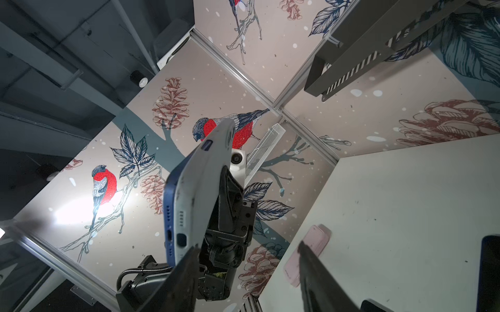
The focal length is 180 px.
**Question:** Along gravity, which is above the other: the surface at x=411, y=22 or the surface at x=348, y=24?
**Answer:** the surface at x=348, y=24

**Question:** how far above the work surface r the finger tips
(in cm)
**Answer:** 39.4 centimeters

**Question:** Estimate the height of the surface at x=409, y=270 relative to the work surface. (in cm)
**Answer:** 0.0 centimeters

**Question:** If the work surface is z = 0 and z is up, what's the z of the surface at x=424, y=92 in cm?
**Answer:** 14.3 centimeters

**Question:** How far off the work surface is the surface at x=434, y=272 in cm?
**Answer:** 0.0 centimeters

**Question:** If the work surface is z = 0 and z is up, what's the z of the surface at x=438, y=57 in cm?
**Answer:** 20.6 centimeters

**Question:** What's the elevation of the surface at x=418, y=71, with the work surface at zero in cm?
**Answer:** 20.0 centimeters

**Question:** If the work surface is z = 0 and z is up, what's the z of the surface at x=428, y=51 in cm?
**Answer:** 22.9 centimeters

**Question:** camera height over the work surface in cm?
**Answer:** 43.3 centimeters

